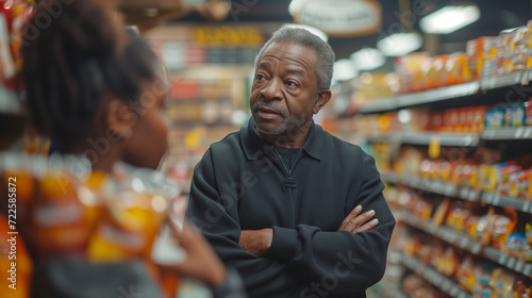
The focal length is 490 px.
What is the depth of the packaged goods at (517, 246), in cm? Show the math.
Edges: (520, 232), (520, 259)
Physical size ≈ 16.2 cm
Apparent size = 259 - 232 = 27 px
Distance from the camera = focal length × physical size / apparent size = 490 × 16.2 / 27 = 294.0 cm
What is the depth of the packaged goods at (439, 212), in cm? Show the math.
Edges: (448, 197), (434, 225)
Physical size ≈ 26.6 cm
Apparent size = √((448 - 434)² + (225 - 197)²) = 31 px
Distance from the camera = focal length × physical size / apparent size = 490 × 26.6 / 31 = 420.5 cm
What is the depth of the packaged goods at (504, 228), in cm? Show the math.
Edges: (503, 207), (503, 250)
Physical size ≈ 27.4 cm
Apparent size = 250 - 207 = 43 px
Distance from the camera = focal length × physical size / apparent size = 490 × 27.4 / 43 = 312.2 cm
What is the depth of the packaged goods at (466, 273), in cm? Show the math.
Edges: (468, 255), (468, 291)
Physical size ≈ 26.9 cm
Apparent size = 291 - 255 = 36 px
Distance from the camera = focal length × physical size / apparent size = 490 × 26.9 / 36 = 366.1 cm
